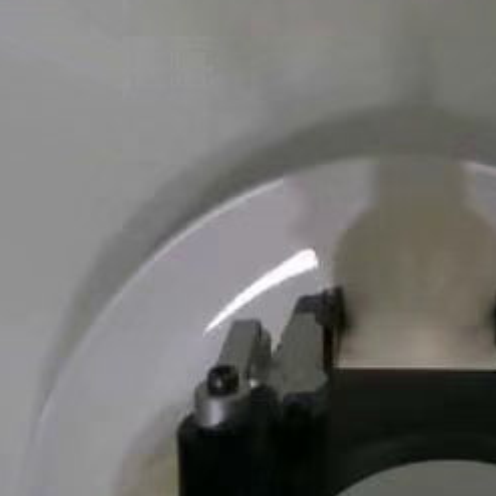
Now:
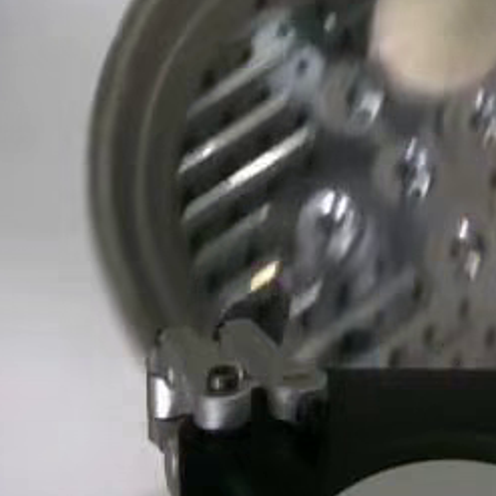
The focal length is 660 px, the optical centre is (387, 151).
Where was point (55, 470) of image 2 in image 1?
[63, 142]
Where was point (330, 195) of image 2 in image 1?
out of view
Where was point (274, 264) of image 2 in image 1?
out of view
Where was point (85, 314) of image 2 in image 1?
out of view
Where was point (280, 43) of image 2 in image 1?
out of view
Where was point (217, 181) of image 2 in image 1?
out of view
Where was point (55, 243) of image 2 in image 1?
out of view
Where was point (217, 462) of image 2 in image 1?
on the gripper
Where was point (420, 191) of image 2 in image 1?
out of view
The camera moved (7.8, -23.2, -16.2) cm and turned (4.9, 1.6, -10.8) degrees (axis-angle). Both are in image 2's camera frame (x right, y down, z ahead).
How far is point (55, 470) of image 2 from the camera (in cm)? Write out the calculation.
Same point in image 1: (63, 142)
Lens distortion: small
Without the rotation = (63, 142) rotated by (-4.9, -1.6, 10.8) degrees = (43, 135)
Shift in y = 135 - 470 = -335 px
Pixels from centre = 135 - 151 = -16 px
Depth = (focal length * move down - pixels from centre * move ahead) / shift = (660 * (-23.2) - (-16) * (-16.2)) / (-335) = (-15312 - 259.2) / (-335) = -15571.2 / (-335) = 46.5 cm
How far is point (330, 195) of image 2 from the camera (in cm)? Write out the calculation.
Same point in image 1: out of view, so can't triangulate
Depth by eye ≈ 36.6 cm
